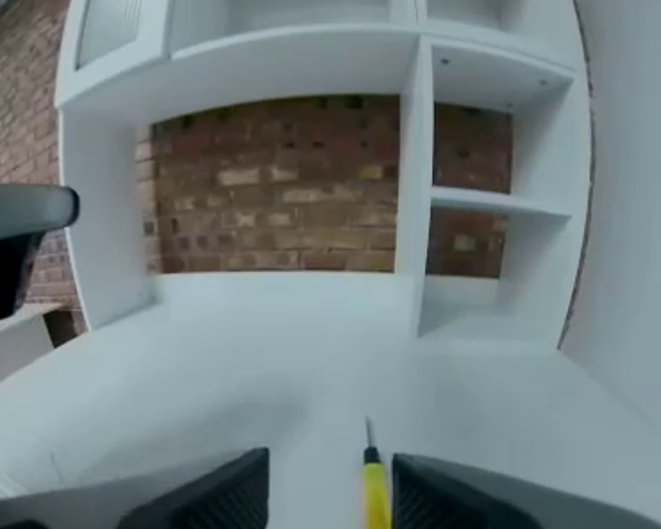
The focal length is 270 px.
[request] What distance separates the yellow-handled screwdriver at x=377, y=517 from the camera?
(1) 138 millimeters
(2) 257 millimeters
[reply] (1)
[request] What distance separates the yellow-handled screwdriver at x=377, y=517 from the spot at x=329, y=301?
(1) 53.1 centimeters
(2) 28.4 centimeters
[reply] (1)
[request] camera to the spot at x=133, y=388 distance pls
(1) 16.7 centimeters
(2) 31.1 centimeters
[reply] (2)
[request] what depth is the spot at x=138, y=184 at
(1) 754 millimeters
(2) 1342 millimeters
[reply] (1)
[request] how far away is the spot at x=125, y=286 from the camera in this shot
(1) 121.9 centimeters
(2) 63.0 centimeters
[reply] (2)
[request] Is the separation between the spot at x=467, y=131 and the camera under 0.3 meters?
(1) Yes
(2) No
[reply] (2)
